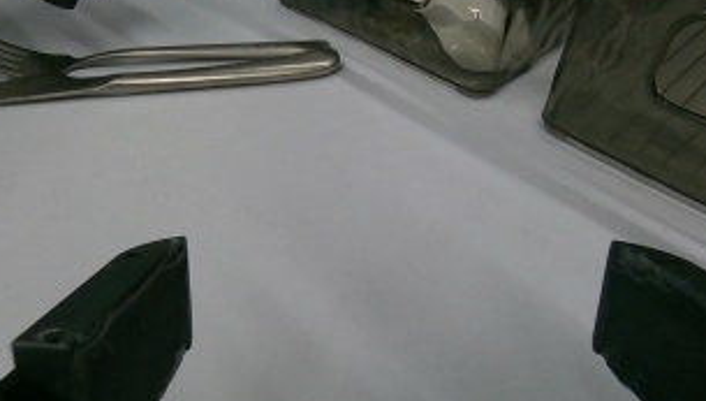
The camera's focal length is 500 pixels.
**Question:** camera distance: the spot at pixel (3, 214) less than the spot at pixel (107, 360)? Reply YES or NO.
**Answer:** NO

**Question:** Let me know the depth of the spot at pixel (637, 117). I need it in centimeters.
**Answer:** 17.9 centimeters

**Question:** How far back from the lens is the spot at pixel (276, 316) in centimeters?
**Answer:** 15.4 centimeters

